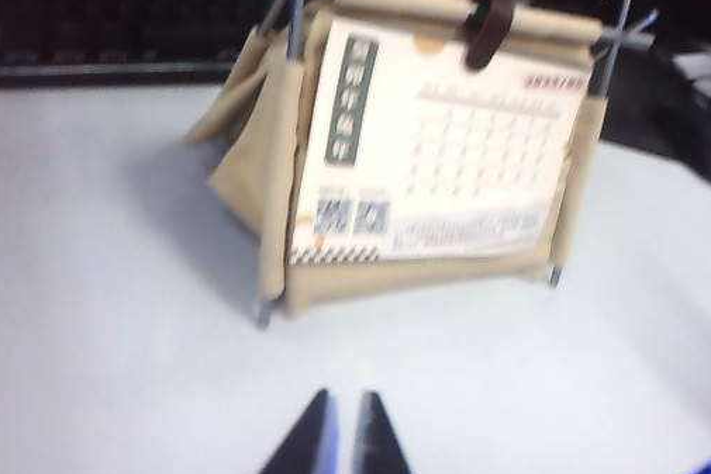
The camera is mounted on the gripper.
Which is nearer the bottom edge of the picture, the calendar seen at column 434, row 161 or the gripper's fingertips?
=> The gripper's fingertips.
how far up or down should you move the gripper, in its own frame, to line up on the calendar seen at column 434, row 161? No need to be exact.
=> 8 centimeters down.
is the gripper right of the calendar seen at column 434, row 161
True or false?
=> False.
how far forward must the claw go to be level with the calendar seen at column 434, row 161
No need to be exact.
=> 21 centimeters.
